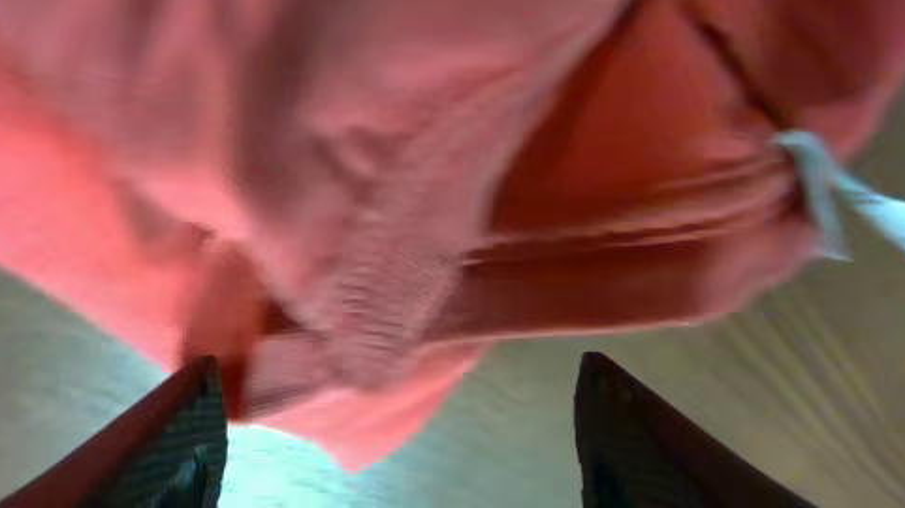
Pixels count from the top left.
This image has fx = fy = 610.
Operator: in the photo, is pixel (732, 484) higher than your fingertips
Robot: No.
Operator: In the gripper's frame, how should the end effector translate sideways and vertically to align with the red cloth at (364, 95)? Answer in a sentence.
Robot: It's 5 mm left and 40 mm up.
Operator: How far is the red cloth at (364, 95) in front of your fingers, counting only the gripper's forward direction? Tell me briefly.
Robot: About 22 mm.
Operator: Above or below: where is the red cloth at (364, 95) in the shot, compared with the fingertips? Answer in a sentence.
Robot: In the shot, the red cloth at (364, 95) is above the fingertips.
